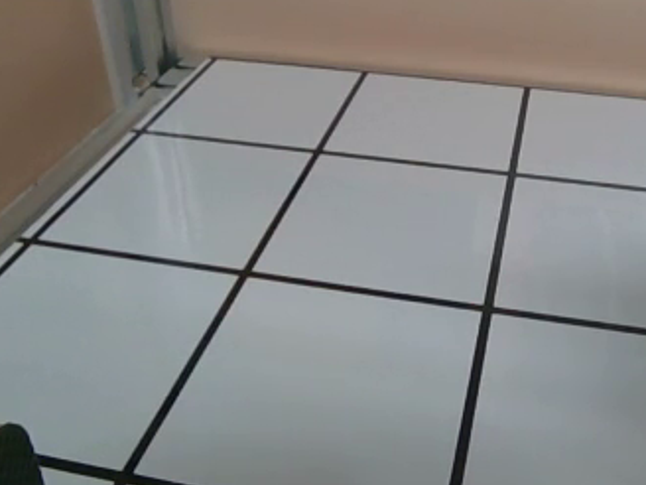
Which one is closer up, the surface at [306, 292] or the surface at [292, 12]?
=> the surface at [306, 292]
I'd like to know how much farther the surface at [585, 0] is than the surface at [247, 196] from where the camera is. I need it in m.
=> 0.08 metres
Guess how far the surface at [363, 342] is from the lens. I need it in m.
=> 0.29 metres
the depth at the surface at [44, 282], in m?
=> 0.33 metres
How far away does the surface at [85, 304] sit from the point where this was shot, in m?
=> 0.32 metres
